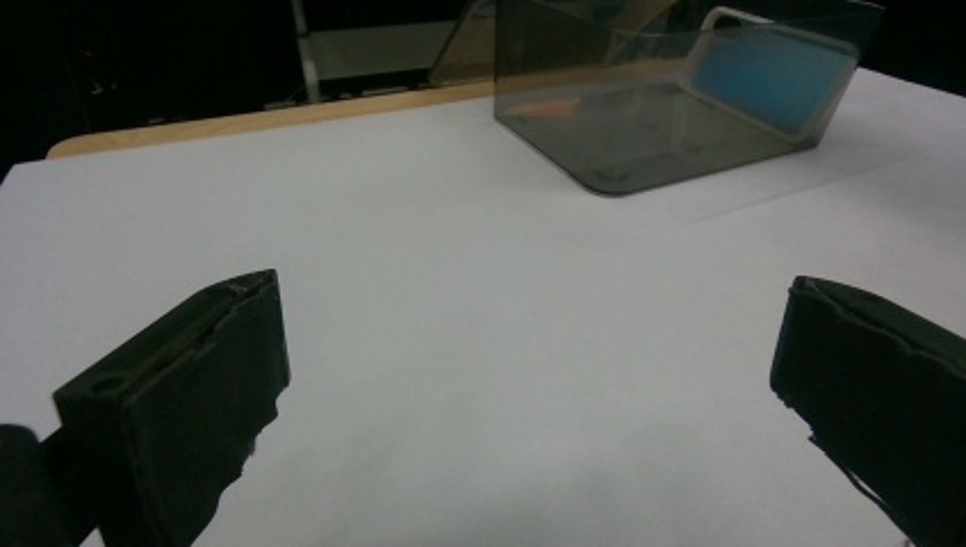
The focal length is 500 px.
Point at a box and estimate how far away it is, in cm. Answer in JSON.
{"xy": [659, 92], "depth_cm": 28.2}
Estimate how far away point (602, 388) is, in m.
0.20
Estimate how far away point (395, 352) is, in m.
0.21
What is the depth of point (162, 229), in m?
0.28
